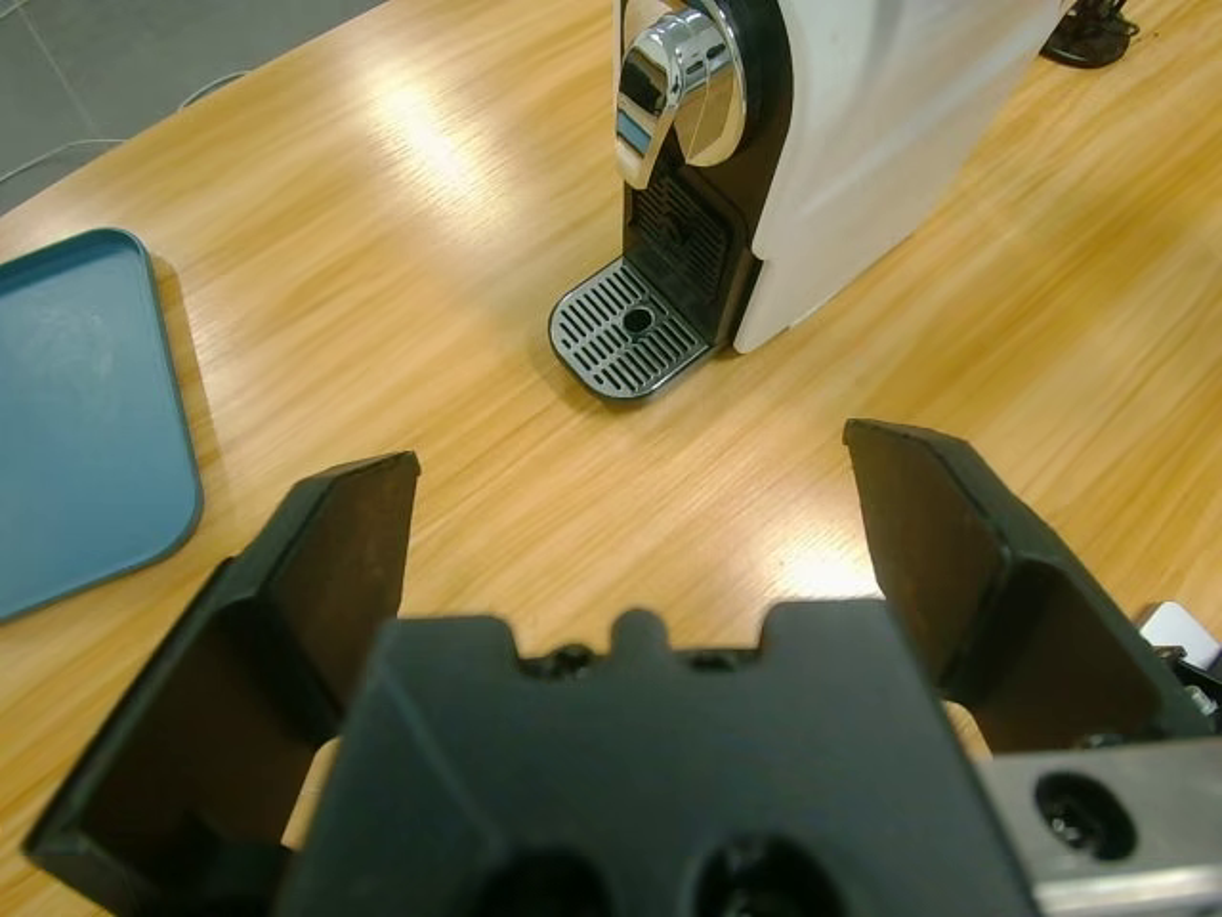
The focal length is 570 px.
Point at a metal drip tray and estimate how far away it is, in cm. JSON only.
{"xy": [617, 333], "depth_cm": 34.4}
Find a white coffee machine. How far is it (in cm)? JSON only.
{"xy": [795, 132], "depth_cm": 20.0}
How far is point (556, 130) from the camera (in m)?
0.419
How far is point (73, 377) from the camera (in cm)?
35.0
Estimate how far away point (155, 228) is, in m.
0.386
